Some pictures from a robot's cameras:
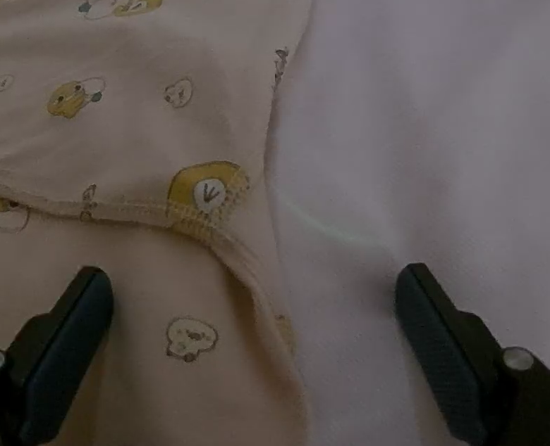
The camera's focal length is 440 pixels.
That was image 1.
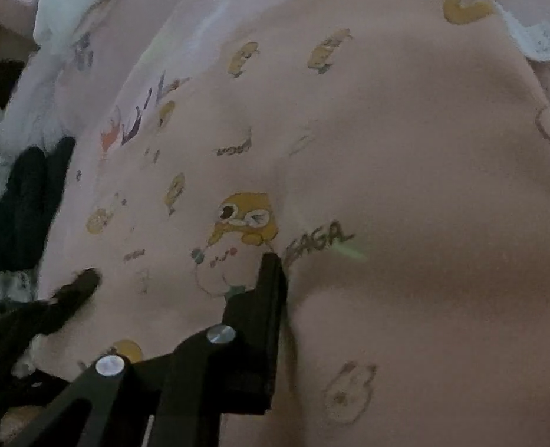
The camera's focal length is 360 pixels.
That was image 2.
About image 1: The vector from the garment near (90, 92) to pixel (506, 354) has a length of 6.4 inches.
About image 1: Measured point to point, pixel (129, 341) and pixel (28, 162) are 3.1 inches apart.
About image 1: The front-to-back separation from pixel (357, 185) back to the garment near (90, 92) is 0.8 inches.
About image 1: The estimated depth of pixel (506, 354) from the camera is 3.1 inches.
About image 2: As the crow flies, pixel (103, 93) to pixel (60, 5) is 8.4 inches.
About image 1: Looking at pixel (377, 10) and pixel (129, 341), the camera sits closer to pixel (129, 341).
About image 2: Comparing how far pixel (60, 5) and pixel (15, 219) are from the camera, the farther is pixel (15, 219).
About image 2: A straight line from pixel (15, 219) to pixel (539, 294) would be 31.5 inches long.
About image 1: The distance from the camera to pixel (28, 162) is 5.5 inches.
